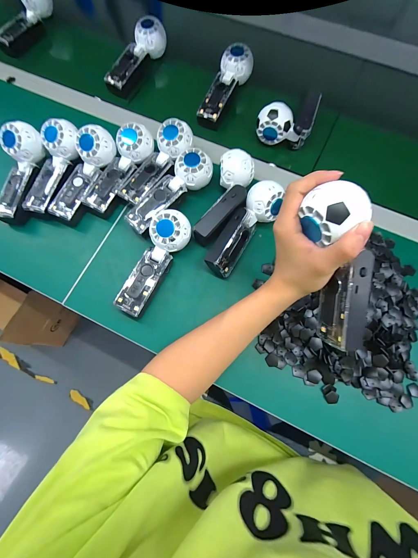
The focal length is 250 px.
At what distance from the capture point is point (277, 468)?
0.386 meters

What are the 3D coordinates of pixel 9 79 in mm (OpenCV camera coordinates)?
(-422, -420, 525)

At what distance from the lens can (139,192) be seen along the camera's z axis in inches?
16.53

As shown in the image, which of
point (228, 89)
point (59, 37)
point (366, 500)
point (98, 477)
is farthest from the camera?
point (59, 37)

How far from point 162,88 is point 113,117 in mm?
152

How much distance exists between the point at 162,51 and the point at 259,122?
0.966ft

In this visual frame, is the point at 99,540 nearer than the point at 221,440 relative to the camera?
Yes

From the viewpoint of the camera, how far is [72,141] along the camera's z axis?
0.422 metres

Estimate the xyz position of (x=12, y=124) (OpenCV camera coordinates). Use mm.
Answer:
(-316, -248, 400)

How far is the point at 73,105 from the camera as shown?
1.679ft

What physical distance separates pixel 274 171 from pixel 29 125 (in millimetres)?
433

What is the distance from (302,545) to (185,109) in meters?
0.811

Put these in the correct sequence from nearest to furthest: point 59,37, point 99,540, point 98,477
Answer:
point 99,540 < point 98,477 < point 59,37

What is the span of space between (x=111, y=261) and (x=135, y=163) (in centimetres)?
18.0

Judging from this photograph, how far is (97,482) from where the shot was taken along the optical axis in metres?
0.207

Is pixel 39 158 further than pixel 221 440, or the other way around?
pixel 39 158

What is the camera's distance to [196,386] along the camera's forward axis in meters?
0.314

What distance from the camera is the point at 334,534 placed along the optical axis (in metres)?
0.269

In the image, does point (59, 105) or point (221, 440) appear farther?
point (59, 105)

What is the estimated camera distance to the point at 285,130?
44.0 centimetres

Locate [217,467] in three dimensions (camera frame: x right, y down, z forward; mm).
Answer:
(12, 266, 351)

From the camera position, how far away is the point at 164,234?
1.212ft

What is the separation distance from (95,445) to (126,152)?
421 mm
